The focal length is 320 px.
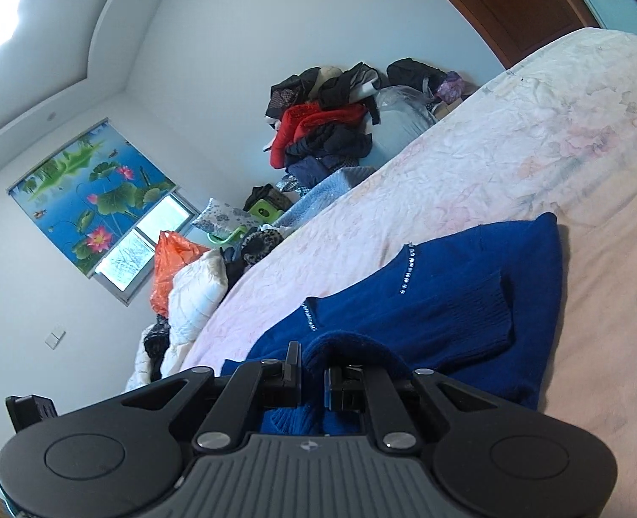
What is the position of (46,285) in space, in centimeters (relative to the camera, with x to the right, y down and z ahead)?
(-213.4, 17.6, 177.4)

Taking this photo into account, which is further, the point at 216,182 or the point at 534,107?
the point at 216,182

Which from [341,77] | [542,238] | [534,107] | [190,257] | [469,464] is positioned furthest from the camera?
[341,77]

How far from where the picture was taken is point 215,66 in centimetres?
224.6

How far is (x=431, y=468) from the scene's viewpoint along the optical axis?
0.047 m

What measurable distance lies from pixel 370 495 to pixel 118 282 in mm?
2777

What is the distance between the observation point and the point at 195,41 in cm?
212.5

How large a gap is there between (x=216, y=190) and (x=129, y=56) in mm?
1839

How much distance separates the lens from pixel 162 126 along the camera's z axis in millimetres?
2944

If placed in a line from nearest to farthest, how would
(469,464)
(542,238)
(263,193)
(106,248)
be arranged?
(469,464)
(542,238)
(106,248)
(263,193)

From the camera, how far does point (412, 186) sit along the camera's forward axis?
0.454 metres

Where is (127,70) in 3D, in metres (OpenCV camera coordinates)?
(-2.037, -2.080, 2.488)

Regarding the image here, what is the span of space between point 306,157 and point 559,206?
67.91 inches

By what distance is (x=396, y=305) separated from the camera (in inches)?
11.18

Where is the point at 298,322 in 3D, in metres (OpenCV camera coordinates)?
(-0.026, 0.083, 0.408)

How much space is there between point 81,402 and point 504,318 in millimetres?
2622

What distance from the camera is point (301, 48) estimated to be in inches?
75.83

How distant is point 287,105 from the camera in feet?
6.164

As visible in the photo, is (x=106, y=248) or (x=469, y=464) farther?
(x=106, y=248)

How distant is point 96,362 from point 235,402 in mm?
2583

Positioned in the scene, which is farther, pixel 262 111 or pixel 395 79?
pixel 262 111

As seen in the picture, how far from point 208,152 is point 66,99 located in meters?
1.679

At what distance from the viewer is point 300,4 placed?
5.499 ft
